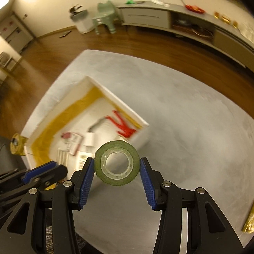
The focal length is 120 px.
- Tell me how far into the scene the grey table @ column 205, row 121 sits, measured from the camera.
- 325mm
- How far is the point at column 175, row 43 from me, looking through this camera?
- 1111mm
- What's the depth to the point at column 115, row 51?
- 1237mm
